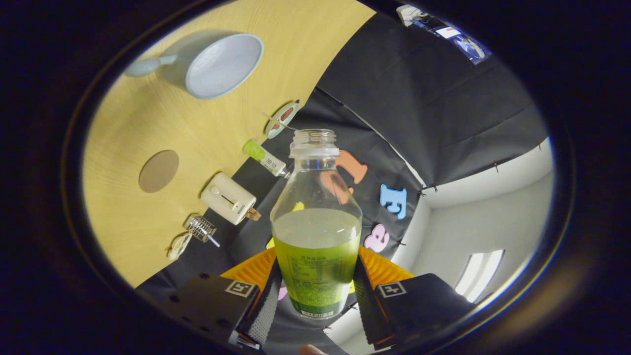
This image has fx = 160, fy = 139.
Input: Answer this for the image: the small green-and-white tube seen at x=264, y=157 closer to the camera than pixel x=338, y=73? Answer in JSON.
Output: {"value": true}
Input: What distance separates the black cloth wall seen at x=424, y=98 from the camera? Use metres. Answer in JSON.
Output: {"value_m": 0.707}
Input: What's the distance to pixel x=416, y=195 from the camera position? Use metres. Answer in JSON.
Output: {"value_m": 1.335}
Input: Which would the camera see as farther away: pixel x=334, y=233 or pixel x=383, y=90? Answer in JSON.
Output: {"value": "pixel x=383, y=90"}
